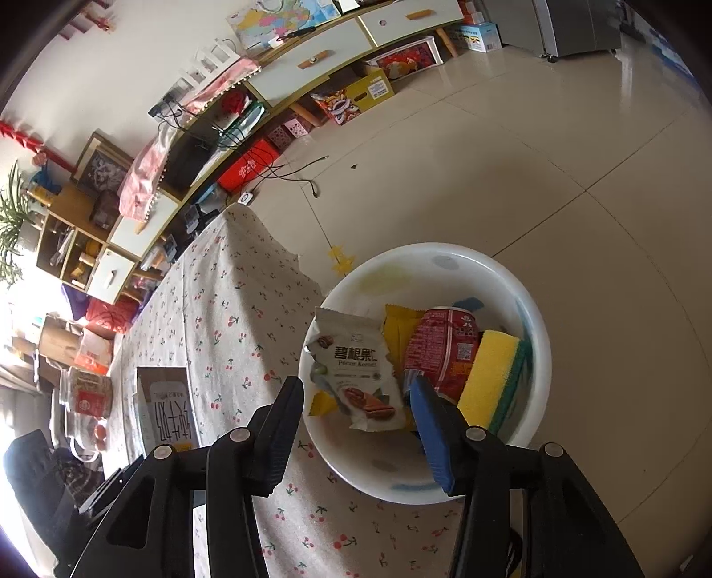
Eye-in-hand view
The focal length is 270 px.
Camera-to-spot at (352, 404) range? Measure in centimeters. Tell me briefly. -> 19.5cm, roughly.
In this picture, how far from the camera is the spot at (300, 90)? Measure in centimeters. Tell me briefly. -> 75.6cm from the camera.
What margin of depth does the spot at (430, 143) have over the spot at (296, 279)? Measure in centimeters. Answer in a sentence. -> I'd say 20.6cm.
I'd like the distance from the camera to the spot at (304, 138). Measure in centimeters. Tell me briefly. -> 96.9cm.
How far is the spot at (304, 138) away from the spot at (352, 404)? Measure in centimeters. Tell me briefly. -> Approximately 113.8cm.
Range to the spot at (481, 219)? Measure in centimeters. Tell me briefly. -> 51.4cm or so.
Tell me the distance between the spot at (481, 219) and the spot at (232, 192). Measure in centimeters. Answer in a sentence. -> It comes to 103.8cm.
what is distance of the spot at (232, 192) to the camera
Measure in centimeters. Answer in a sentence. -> I'd say 104.7cm.
